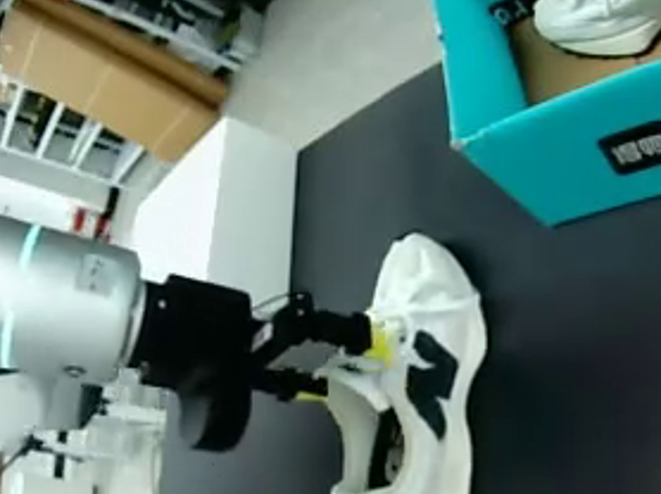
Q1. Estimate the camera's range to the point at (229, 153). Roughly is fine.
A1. Close to 743mm.

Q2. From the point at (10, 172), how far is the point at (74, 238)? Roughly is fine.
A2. I get 5031mm.

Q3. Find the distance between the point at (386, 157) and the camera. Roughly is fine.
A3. It's about 673mm away.

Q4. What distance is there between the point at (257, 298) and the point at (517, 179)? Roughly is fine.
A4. Roughly 417mm.

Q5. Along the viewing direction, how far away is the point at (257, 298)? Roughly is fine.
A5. Maybe 695mm.

